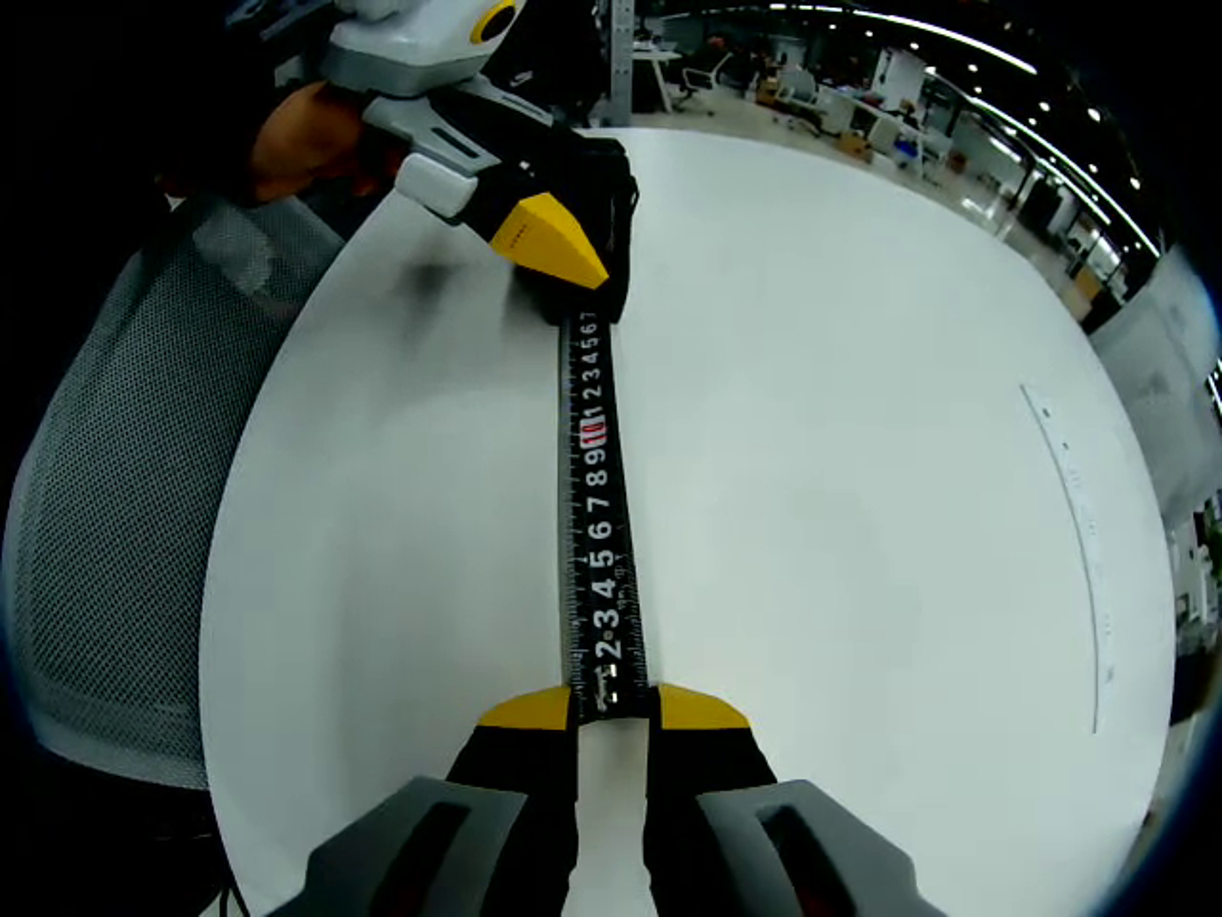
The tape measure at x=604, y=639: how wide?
My estimate is 2.2cm.

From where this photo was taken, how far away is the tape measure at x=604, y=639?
Its depth is about 11.3cm.

